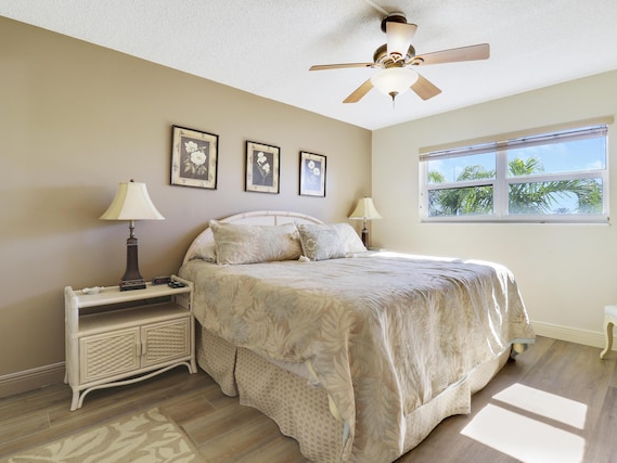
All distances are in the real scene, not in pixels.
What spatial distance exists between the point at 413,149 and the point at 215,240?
2831 millimetres

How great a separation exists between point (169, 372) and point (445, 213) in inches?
133

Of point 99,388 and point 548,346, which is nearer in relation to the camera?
point 99,388

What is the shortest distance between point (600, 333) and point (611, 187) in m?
1.31

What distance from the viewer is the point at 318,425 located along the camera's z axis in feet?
4.73

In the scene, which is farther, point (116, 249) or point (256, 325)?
point (116, 249)

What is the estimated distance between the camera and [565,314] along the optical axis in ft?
9.58

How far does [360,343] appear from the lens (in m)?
1.26

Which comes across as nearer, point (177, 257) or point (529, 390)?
point (529, 390)

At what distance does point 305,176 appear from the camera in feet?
12.3

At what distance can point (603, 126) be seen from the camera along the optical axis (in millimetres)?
2728

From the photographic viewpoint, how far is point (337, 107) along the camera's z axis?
363cm

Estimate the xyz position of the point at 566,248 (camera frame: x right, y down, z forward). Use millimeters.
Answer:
(2458, 165, 2906)

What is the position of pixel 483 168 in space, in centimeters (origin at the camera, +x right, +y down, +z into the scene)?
(201, -72, 354)

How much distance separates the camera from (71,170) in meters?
2.29

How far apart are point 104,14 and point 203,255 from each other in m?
1.74

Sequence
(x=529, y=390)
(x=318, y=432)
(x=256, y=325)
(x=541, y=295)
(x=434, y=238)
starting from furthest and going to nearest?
(x=434, y=238) > (x=541, y=295) > (x=529, y=390) > (x=256, y=325) > (x=318, y=432)

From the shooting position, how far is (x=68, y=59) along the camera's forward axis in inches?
89.7

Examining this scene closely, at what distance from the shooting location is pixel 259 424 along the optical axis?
5.71 ft

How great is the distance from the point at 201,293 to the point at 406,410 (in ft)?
5.12

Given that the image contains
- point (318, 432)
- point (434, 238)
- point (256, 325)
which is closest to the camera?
point (318, 432)

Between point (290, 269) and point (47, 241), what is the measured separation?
1687 mm

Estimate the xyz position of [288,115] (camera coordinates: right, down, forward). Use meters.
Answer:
(-0.22, -1.32, 3.56)
